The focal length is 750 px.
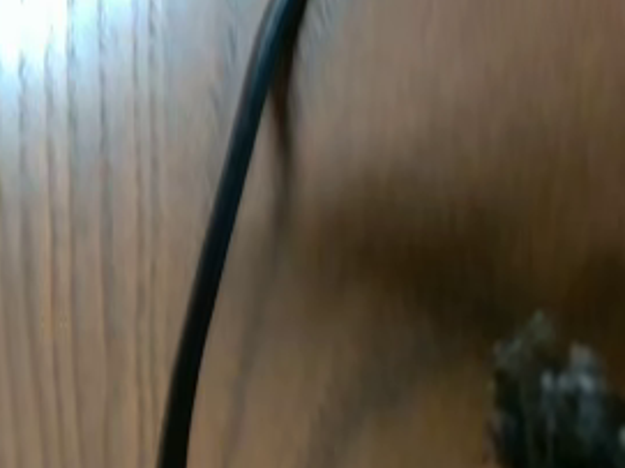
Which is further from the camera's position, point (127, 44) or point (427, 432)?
point (427, 432)

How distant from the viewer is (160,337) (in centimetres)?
16.5

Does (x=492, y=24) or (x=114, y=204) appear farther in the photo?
(x=114, y=204)

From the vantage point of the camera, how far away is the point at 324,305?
156 millimetres

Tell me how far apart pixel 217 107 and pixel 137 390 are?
0.230 ft

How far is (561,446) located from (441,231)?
0.06m

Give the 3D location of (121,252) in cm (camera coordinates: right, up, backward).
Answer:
(-4.1, -0.4, -15.8)

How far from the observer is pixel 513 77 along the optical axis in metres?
0.14

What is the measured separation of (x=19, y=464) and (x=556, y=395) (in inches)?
5.57

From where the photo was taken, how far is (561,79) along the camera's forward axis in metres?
0.13

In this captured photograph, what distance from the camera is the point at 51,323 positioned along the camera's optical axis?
0.17 m

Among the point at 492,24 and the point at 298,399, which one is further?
the point at 298,399

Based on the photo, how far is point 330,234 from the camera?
0.15 meters

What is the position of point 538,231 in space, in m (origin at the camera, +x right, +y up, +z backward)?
(0.040, 0.001, -0.145)

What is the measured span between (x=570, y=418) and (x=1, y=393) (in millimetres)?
136

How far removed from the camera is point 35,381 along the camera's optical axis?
17.4 cm

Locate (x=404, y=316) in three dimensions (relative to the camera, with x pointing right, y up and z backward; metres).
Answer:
(0.017, -0.016, -0.155)

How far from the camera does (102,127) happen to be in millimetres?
148

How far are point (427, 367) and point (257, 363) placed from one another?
0.114 ft

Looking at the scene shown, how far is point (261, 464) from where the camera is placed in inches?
6.81
